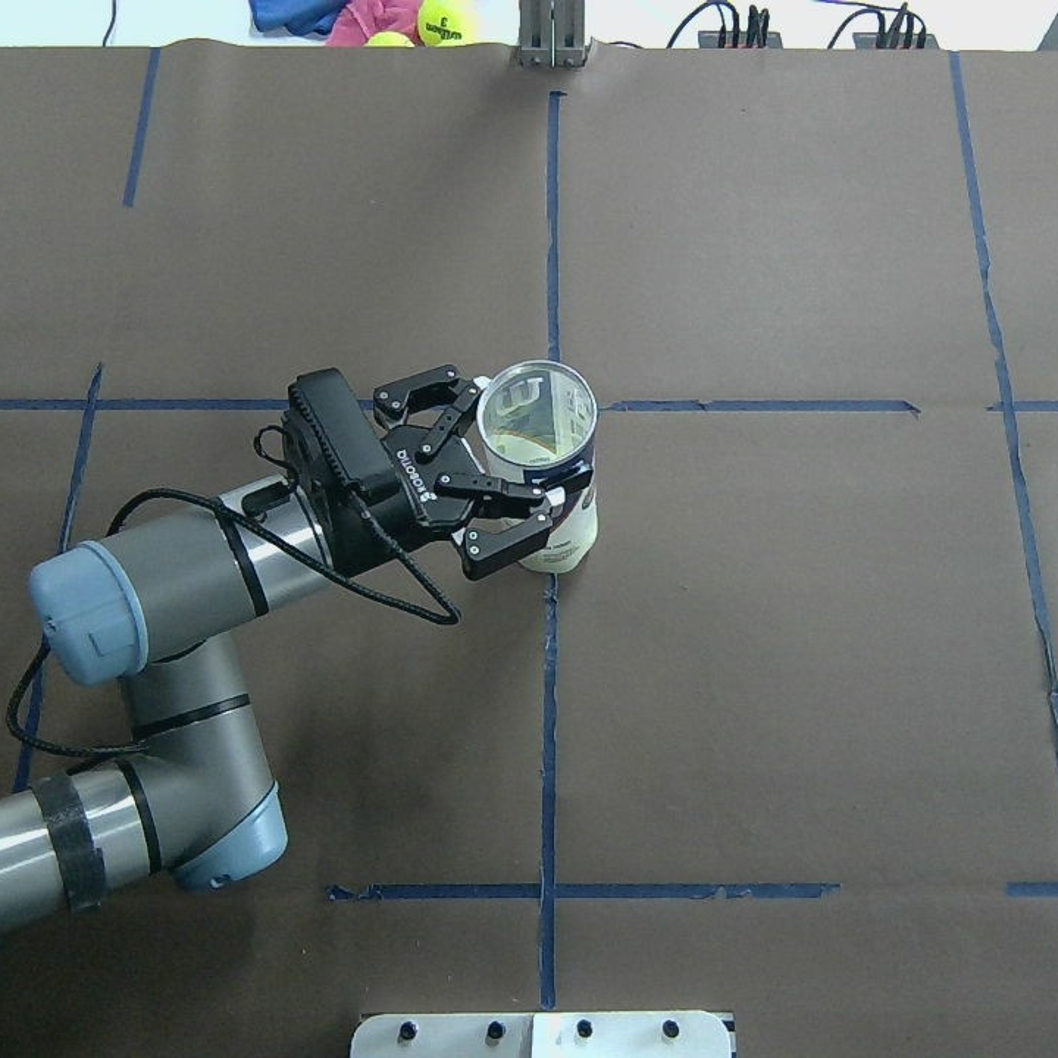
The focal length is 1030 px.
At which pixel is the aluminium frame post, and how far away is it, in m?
(550, 31), 0.989 m
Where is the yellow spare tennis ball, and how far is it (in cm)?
(440, 22), 111.8 cm
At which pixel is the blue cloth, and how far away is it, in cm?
(301, 18), 117.5 cm
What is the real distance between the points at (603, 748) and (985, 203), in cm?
63.1
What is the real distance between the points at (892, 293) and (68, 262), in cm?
75.5
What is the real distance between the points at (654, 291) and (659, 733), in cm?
40.1
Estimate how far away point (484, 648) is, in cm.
82.3
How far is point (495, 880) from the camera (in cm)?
75.9
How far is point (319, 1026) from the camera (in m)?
0.721
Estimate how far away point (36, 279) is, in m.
0.935
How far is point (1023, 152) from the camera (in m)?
0.995
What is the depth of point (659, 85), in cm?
102.5
